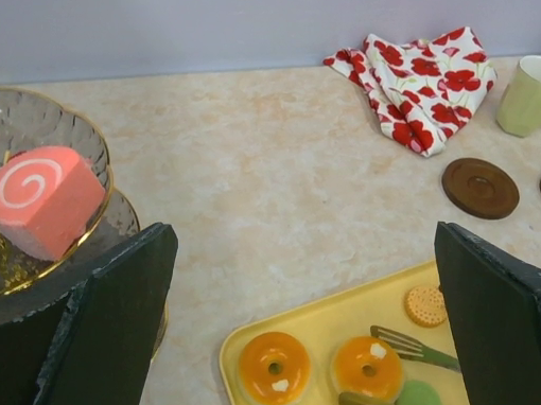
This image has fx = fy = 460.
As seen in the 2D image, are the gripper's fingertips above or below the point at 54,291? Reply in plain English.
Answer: The gripper's fingertips appear above the point at 54,291 in the 2D image.
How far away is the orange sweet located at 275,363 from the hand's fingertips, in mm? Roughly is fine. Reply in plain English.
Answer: 321 millimeters in a straight line.
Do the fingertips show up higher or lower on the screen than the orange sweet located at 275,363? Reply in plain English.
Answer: The fingertips are higher in the picture.
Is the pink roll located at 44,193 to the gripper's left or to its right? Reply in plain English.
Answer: left
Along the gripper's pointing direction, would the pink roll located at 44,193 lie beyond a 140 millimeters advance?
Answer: no
